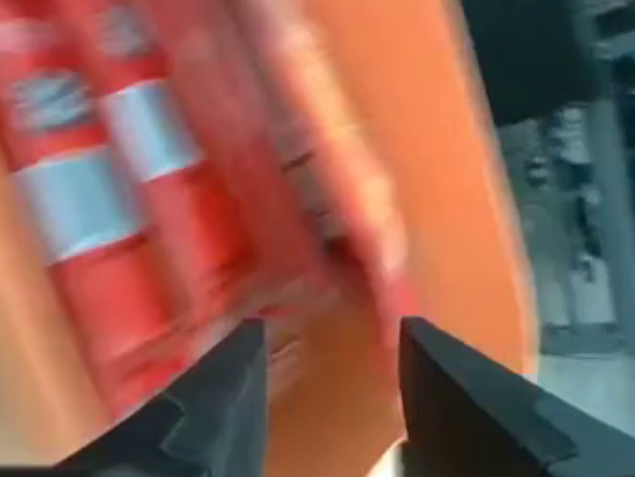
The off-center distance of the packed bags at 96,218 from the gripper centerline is 6.4 centimeters left.
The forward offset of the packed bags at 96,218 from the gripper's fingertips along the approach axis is 6.6 centimeters.
